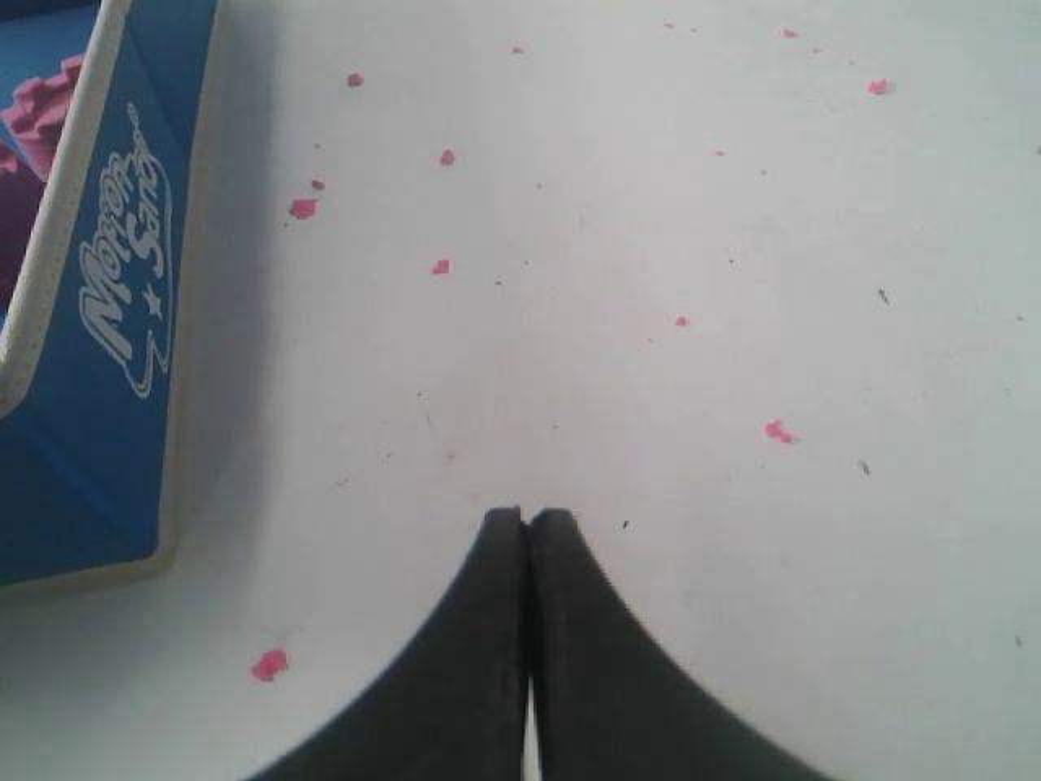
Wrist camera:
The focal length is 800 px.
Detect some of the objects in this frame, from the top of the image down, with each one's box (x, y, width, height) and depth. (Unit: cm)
- blue box: [0, 0, 220, 587]; 22.2 cm
- pink foam piece: [0, 55, 85, 127]; 37.3 cm
- pink crumb: [290, 199, 27, 21]; 35.2 cm
- pink crumb: [250, 649, 40, 33]; 22.2 cm

